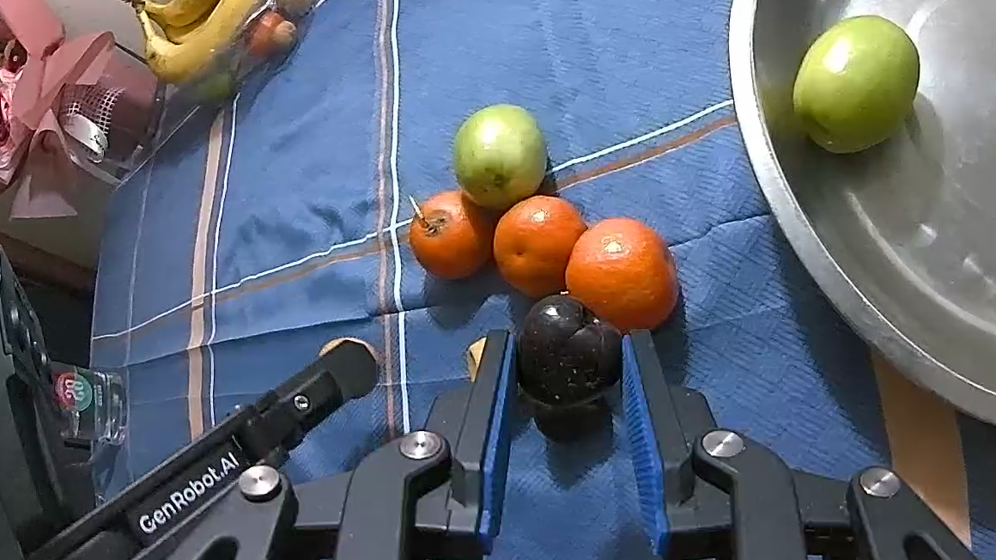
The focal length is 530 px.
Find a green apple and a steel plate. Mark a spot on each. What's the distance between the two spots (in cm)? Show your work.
Green apple: at (500, 154), depth ≈ 19.1 cm
Steel plate: at (950, 351), depth ≈ 12.1 cm
Difference in the image plane ≈ 15.1 cm
Depth difference = 19.1 - 12.1 = 7.0 cm
Straight-line distance = sqrt(difference in the image plane^2 + depth difference^2) = sqrt(15.1^2 + 7.0^2) = 16.6 cm
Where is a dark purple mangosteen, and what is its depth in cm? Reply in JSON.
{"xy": [567, 361], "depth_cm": 11.7}
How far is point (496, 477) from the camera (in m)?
0.08
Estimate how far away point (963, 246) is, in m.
0.14
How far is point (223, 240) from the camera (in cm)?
33.9
